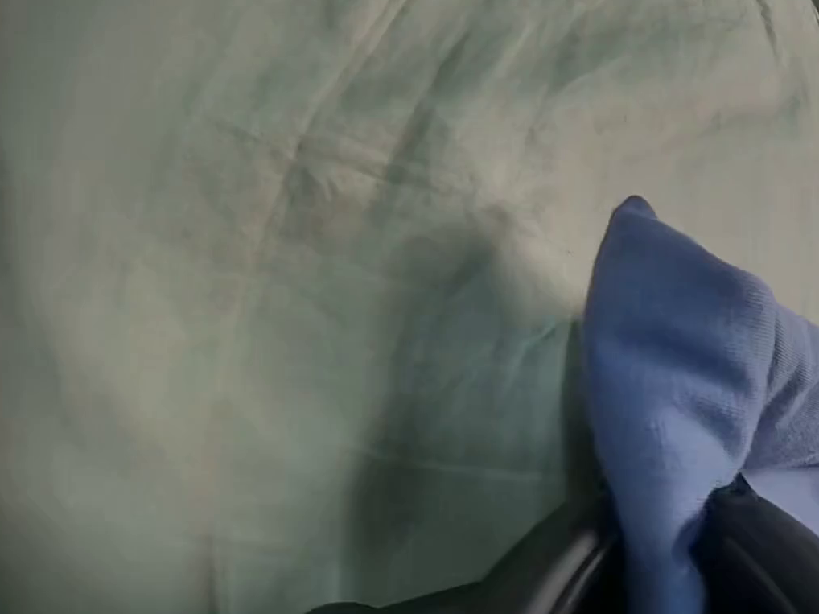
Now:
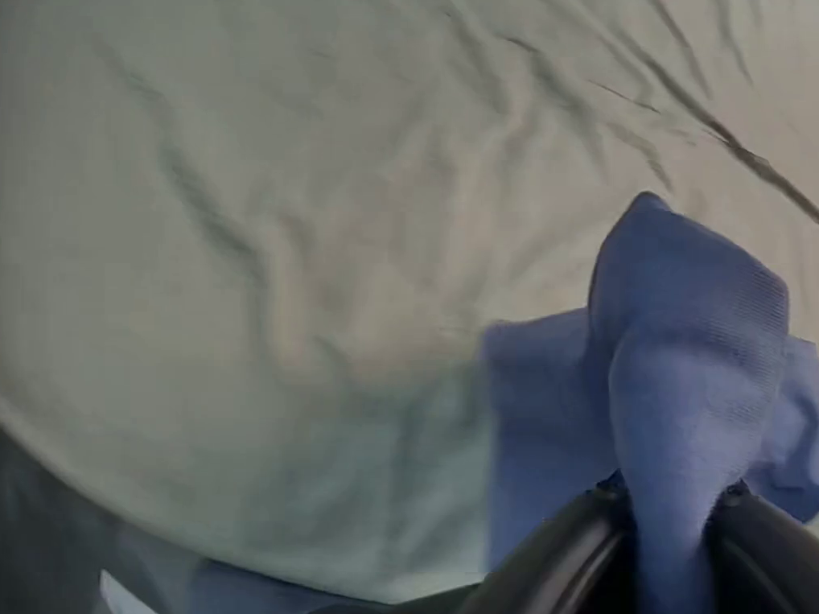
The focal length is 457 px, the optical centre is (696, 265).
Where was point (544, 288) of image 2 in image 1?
[601, 145]
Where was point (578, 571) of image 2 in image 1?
on the gripper
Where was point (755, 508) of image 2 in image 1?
on the gripper
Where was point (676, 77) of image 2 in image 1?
out of view
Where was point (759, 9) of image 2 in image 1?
out of view
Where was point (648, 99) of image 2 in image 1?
out of view
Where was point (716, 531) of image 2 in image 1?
on the gripper
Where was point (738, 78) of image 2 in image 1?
out of view
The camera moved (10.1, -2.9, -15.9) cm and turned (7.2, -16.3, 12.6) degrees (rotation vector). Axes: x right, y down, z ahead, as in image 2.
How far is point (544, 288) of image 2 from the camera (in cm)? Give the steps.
In image 1: (601, 145)
Lens distortion: small
With the camera's turn undone = (601, 145) rotated by (-7.2, 16.3, -12.6) degrees = (716, 215)
Disparity in x = 716 − 544 = 172 px
Pixels from centre = 716 − 696 = 20 px
Depth = (focal length × move right − pixels from centre × move ahead) / disparity = (457 × 10.1 − 20 × (-15.9)) / 172 = (4615.7 − (-318)) / 172 = 4933.7 / 172 = 28.7 cm
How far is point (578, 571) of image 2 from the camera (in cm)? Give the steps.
In image 1: it moves with the camera, so can't triangulate
Depth ≈ 6.5 cm
